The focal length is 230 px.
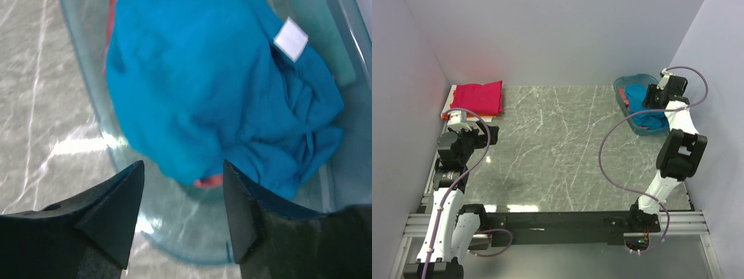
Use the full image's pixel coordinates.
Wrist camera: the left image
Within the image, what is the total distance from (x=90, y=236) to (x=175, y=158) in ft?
0.457

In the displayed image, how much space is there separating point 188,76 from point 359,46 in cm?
14.9

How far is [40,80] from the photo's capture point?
32.3 cm

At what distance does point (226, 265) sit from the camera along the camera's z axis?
0.292 m

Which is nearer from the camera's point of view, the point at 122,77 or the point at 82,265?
the point at 82,265

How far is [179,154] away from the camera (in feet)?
0.666

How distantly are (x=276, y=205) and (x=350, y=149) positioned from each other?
0.204 m

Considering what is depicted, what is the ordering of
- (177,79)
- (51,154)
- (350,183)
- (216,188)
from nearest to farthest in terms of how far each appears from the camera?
(177,79)
(350,183)
(216,188)
(51,154)

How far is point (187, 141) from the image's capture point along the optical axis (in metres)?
0.194

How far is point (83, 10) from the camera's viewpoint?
312mm

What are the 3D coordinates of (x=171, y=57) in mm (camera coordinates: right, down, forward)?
(-15, -65, 185)

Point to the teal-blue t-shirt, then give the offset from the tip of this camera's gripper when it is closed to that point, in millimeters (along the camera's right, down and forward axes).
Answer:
(203, 99), offset (16, -49, 31)

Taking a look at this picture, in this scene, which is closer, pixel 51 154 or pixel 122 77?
pixel 122 77

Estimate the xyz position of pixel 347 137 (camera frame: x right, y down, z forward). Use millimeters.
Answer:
(162, 0, 234)

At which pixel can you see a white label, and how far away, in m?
[290,38], 0.189 m

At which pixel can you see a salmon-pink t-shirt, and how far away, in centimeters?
[204,182], 26.7 centimeters

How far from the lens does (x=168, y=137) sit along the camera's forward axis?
0.631 feet

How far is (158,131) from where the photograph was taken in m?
0.192

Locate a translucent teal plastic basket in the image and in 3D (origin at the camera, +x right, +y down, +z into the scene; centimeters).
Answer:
(175,240), at (-2.0, 13.5, 30.1)

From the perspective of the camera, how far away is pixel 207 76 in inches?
7.04

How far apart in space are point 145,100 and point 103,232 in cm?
12.0
